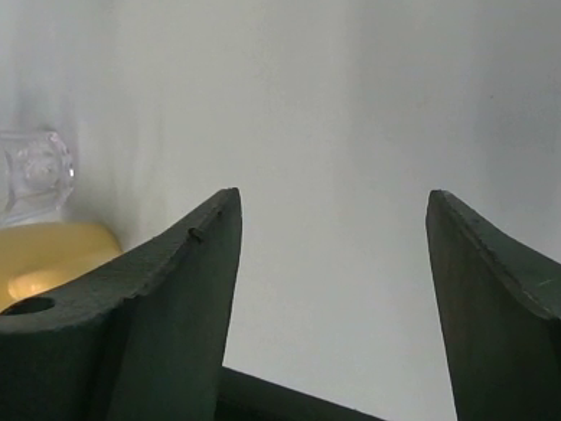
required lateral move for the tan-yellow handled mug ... left
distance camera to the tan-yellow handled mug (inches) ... 13
